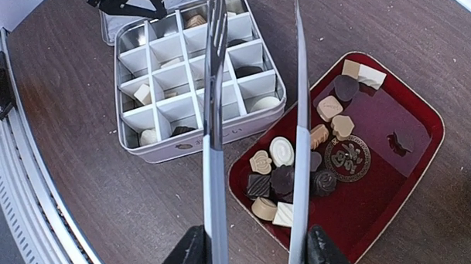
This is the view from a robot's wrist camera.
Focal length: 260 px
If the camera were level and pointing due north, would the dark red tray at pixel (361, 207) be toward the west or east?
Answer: East
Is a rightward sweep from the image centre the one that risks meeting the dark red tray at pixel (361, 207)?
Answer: Yes
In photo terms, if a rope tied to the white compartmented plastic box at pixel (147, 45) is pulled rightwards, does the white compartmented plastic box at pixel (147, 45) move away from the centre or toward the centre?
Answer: Toward the centre
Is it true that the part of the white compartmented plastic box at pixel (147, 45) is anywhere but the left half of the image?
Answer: No
